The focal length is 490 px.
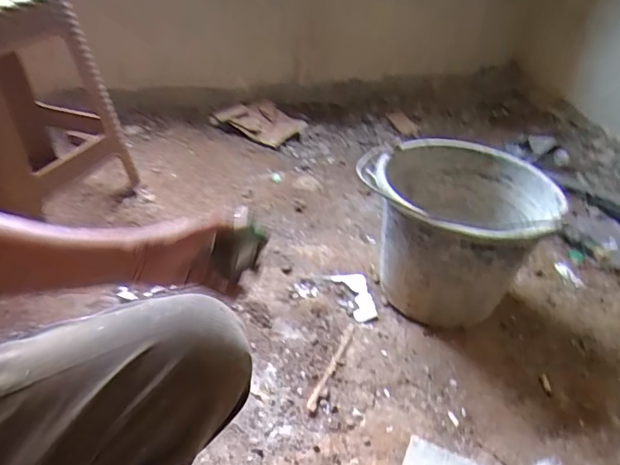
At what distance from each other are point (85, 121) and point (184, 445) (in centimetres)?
100.3

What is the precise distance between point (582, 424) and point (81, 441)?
29.43 inches

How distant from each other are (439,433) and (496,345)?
8.62 inches

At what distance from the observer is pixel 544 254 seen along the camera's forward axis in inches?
43.05

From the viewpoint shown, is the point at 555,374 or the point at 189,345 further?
the point at 555,374

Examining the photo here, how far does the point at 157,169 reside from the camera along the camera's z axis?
4.346 feet

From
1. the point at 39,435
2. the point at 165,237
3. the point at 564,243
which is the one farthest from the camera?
the point at 564,243

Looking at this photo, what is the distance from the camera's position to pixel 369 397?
2.633 ft

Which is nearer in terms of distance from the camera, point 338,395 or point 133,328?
point 133,328

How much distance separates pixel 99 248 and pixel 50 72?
78.1cm

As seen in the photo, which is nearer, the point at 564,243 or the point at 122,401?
the point at 122,401

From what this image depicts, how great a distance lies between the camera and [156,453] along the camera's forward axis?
0.383 metres

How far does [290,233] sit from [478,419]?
57.0 centimetres

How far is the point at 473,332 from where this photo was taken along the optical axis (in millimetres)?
914

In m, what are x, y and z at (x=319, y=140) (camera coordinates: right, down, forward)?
(0.027, -0.279, 1.483)

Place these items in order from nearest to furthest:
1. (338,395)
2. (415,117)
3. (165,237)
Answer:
(165,237) → (338,395) → (415,117)

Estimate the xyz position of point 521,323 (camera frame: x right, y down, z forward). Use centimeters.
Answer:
(42.4, 18.1, 98.4)

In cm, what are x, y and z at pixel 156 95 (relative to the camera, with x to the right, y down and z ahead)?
(-48.9, -43.7, 157.0)

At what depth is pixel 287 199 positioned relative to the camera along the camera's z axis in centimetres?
126.0

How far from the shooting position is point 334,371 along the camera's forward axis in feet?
2.768

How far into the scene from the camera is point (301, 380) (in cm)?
83.2

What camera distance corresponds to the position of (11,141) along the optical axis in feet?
3.003

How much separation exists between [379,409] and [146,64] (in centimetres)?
126.1
